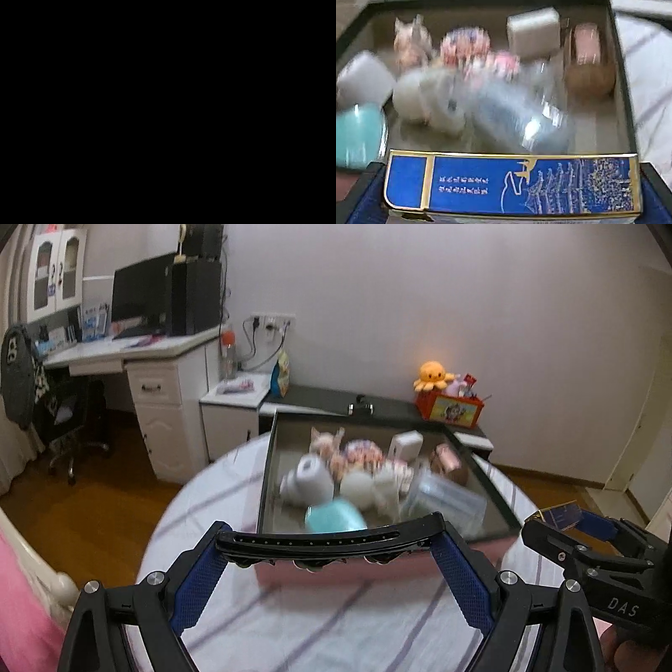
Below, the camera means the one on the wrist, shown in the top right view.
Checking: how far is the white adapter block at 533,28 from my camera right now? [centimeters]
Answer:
The white adapter block at 533,28 sits about 35 centimeters away.
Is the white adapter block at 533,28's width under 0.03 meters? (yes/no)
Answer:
no
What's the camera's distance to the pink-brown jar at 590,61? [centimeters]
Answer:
I'd say 29 centimeters.
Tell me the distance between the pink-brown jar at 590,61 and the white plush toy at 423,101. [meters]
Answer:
I'd say 0.14 meters.
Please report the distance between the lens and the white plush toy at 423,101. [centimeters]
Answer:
Close to 28 centimeters.
